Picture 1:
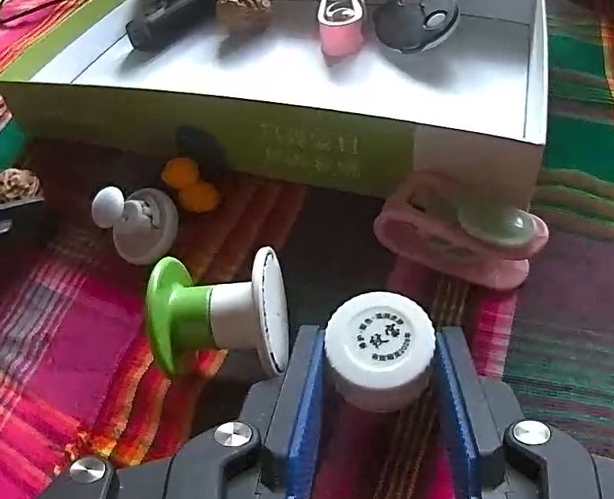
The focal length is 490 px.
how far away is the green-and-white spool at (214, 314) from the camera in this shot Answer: 11.8 centimeters or so.
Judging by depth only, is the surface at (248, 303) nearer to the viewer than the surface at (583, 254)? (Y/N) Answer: Y
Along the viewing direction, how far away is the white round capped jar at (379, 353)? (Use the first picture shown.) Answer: 11.2 centimeters from the camera.
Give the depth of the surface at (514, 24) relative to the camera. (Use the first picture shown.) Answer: Roughly 22.1 centimeters.
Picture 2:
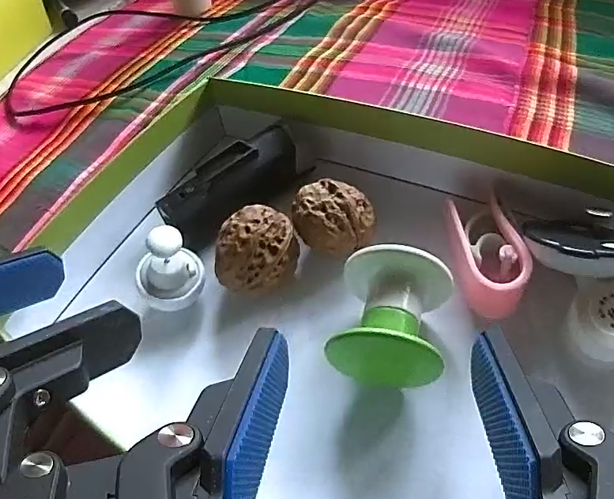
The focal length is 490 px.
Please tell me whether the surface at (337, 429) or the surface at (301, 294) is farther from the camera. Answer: That's the surface at (301, 294).
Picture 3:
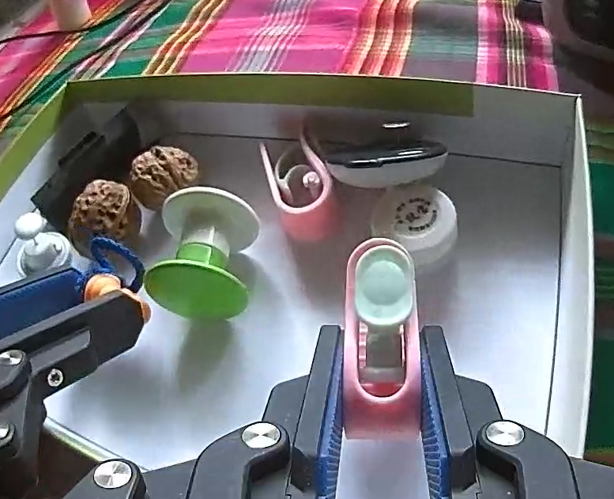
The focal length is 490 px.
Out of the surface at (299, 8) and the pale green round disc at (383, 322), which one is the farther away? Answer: That would be the surface at (299, 8).
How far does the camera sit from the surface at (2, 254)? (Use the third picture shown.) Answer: Depth: 20.3 centimeters.
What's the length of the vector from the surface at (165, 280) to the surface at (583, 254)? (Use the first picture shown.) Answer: About 12.6 centimeters apart.
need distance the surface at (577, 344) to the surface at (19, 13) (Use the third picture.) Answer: Estimated: 63.1 centimeters.
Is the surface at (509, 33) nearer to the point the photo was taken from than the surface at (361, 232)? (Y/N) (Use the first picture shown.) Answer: N
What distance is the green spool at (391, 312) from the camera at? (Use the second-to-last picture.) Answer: 13.1 centimeters, roughly.
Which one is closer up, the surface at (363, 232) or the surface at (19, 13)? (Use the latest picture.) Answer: That's the surface at (363, 232).
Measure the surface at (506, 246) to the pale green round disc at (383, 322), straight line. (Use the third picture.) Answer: About 6.6 centimeters, straight-line.
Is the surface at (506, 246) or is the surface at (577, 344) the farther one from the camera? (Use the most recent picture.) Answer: The surface at (506, 246), by depth.
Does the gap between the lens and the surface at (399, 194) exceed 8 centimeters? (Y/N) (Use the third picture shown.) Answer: Y
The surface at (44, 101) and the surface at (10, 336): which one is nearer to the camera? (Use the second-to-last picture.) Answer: It's the surface at (10, 336).
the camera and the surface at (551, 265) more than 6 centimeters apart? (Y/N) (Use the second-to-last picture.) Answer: Y
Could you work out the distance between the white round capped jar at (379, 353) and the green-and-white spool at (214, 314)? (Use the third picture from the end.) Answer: Roughly 4.1 centimeters.
